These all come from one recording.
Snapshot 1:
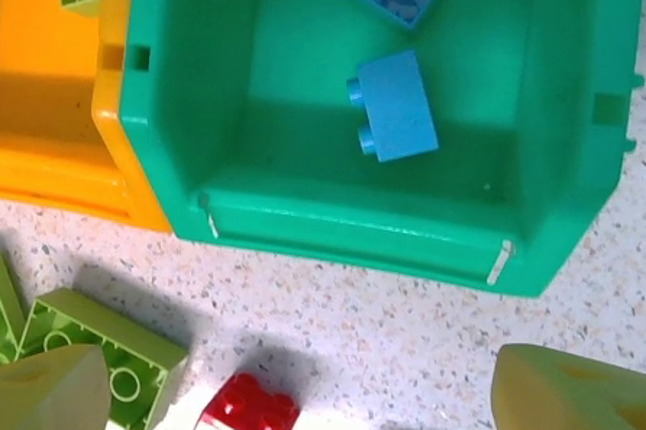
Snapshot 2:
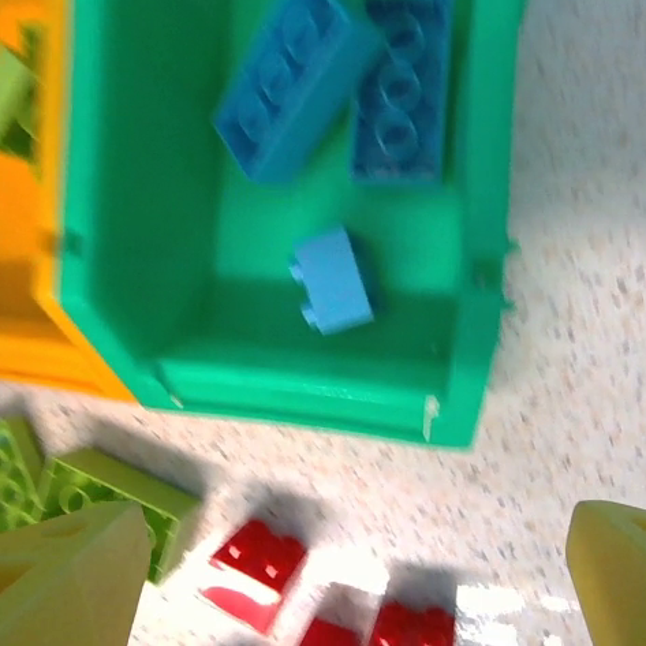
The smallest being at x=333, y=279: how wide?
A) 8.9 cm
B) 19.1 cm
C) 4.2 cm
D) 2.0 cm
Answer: D
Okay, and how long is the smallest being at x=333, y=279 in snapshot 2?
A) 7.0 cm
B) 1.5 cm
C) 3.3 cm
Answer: C
